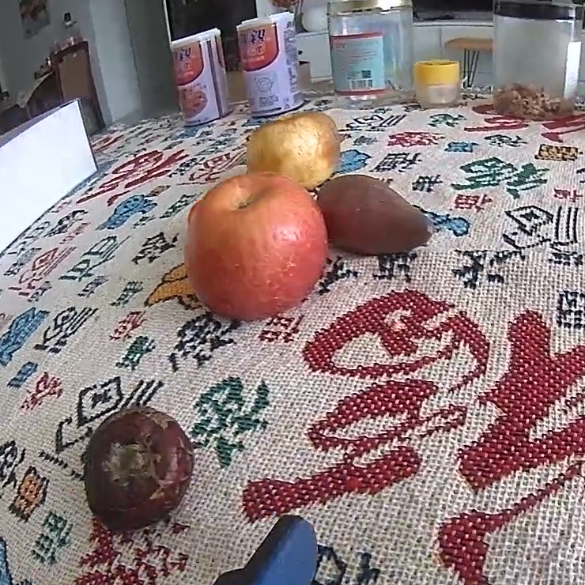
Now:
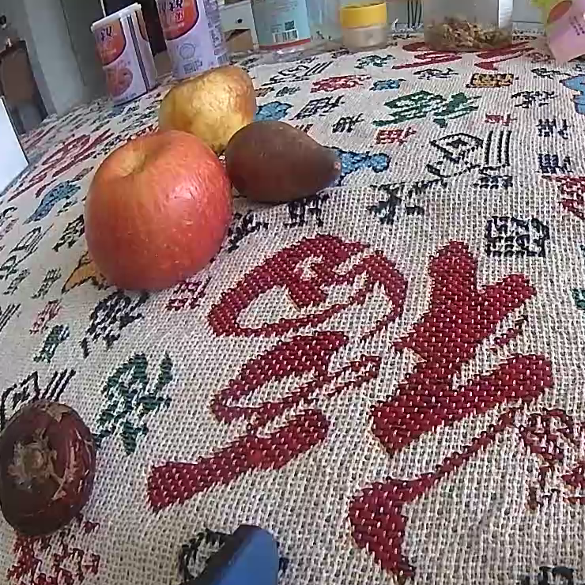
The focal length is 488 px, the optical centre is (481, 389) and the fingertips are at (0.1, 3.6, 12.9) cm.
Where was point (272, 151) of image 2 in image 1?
[369, 207]
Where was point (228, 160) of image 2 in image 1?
[323, 207]
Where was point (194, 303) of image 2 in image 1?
[288, 337]
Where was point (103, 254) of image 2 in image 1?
[204, 280]
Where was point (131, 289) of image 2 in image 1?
[223, 315]
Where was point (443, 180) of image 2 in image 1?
[521, 252]
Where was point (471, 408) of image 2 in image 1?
[545, 458]
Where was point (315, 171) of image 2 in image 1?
[407, 231]
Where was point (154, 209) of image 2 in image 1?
[262, 247]
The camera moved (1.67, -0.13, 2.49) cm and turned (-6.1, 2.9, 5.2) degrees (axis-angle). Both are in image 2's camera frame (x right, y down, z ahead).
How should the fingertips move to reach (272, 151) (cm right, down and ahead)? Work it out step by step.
Match in image 1: (369, 207)
Lens distortion: too large to triangulate
Depth by eye ≈ 17.4 cm
Right of the camera ≈ -8.8 cm
Down from the camera ≈ -10.0 cm
Offset = (right, down, depth) − fingertips = (-8.8, -10.0, 17.4) − (0.1, 3.6, 12.9) = (-8.9, -13.6, 4.5) cm
Between the fingers? no
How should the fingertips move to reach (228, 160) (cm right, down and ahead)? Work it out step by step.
Match in image 1: (323, 207)
Lens distortion: too large to triangulate
Depth by eye ≈ 18.1 cm
Right of the camera ≈ -11.4 cm
Down from the camera ≈ -10.4 cm
Offset = (right, down, depth) − fingertips = (-11.4, -10.4, 18.1) − (0.1, 3.6, 12.9) = (-11.5, -14.0, 5.2) cm
Between the fingers? no
